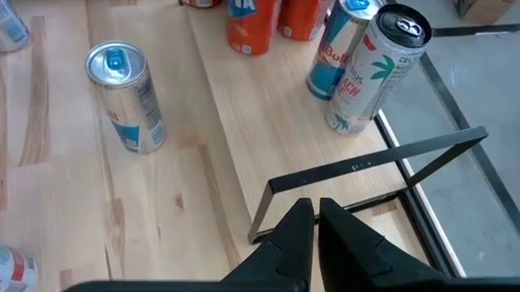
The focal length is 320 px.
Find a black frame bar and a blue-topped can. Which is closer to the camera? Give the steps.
Black frame bar: at (370, 162), depth ≈ 24.1 cm
Blue-topped can: at (123, 95), depth ≈ 29.7 cm
Compare the depths: 24.1 < 29.7
Closer to the camera: black frame bar
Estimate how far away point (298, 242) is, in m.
0.072
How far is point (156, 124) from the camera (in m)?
0.365
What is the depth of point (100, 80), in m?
0.281
